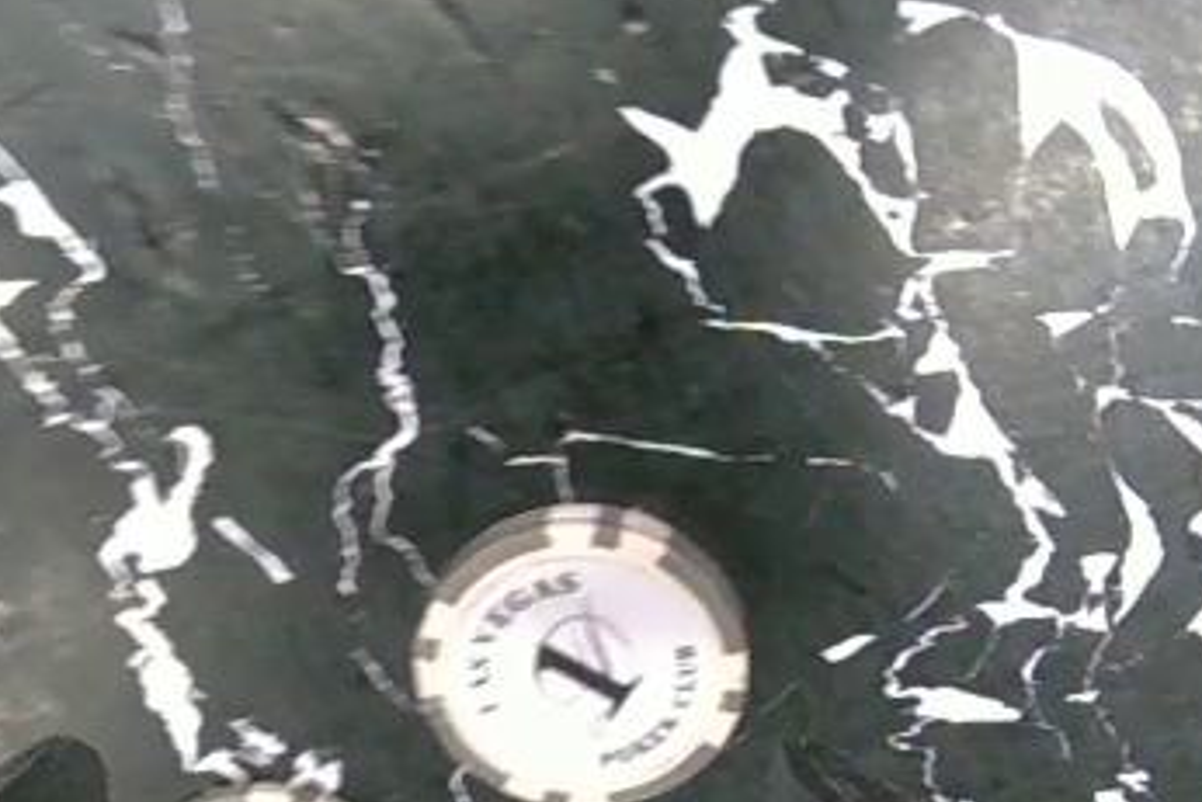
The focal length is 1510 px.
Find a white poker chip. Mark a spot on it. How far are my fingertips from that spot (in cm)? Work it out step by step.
Where the fingertips would meet: at (426, 777), depth: about 14.9 cm
White poker chip: at (581, 650), depth: about 18.2 cm
Ahead = object depth - fingertip depth = 18.2 - 14.9 = 3.3 cm
Right of the fingertips: about 1.7 cm
Down from the fingertips: about -1.1 cm
Straight-line distance = sqrt(ahead^2 + right^2 + down^2) = sqrt(3.3^2 + 1.7^2 + (-1.1)^2) = 3.9 cm
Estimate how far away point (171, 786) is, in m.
0.205
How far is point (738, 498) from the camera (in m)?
0.178
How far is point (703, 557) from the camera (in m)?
0.178
